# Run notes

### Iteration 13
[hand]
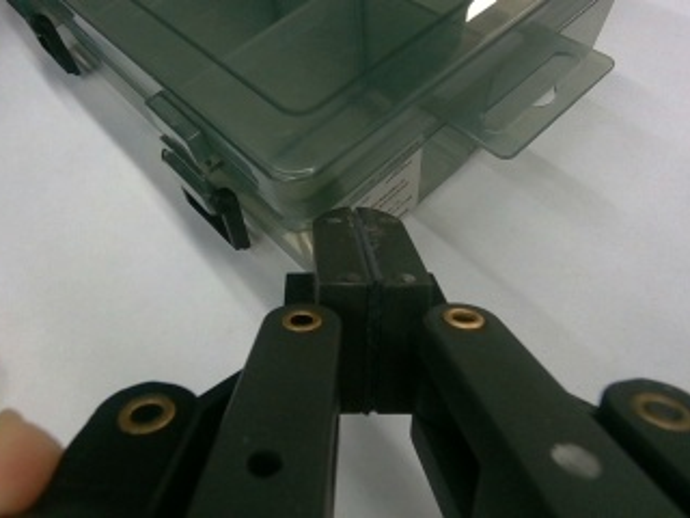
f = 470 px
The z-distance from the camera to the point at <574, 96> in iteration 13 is 11.1 centimetres.
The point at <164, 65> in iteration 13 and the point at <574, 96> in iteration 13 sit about 9.7 centimetres from each other.

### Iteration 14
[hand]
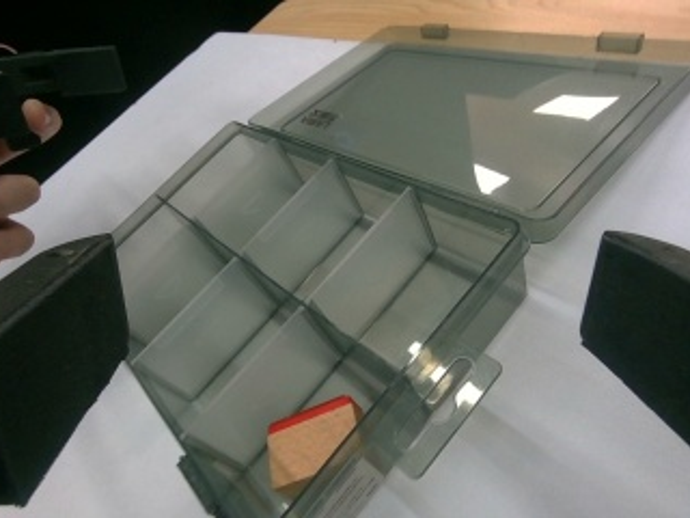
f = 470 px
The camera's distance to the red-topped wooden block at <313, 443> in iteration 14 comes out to 16.6 centimetres.
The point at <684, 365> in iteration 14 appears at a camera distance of 7.1 centimetres.
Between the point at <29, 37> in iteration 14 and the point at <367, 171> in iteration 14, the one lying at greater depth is the point at <29, 37> in iteration 14.
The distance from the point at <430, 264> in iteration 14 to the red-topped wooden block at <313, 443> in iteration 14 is 9.3 centimetres.
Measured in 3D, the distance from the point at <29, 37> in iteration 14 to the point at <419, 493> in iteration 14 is 78.6 centimetres.
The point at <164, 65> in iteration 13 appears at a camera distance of 11.1 centimetres.
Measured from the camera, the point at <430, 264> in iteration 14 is 21.3 centimetres away.
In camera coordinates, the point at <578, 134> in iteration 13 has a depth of 14.9 centimetres.
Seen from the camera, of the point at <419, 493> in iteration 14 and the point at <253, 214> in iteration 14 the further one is the point at <253, 214> in iteration 14.
